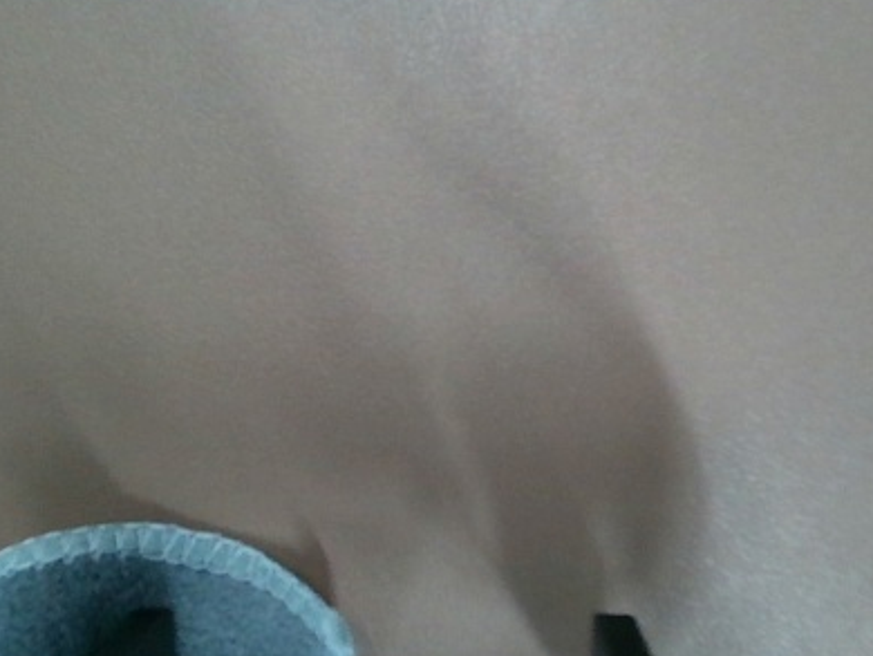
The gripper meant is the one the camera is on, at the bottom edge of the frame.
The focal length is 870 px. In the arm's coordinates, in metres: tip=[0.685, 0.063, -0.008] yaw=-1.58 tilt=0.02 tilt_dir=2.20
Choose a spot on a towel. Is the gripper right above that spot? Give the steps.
Towel: at (267, 650)
Going straight down, the gripper lands at: (391, 643)
Offset right in the picture ~ -0.021 m
Offset up in the picture ~ 0.006 m
Picture right, in the arm's axes = (cos(yaw), sin(yaw)) = (cos(-1.58), sin(-1.58)) = (-0.009, -1.000)
Picture up, in the arm's axes = (-sin(yaw), cos(yaw)) = (1.000, -0.009)
Move = offset right * picture right + offset up * picture up = -0.021 * (-0.009, -1.000) + 0.006 * (1.000, -0.009) = (0.006, 0.021) m
Target = tip + move = (0.685, 0.063) + (0.006, 0.021) = (0.691, 0.084) m
Distance to move = sqrt(0.006**2 + 0.021**2) = 0.022 m
Lined up (within 0.02 m)? 0.022 >= 0.02, so no
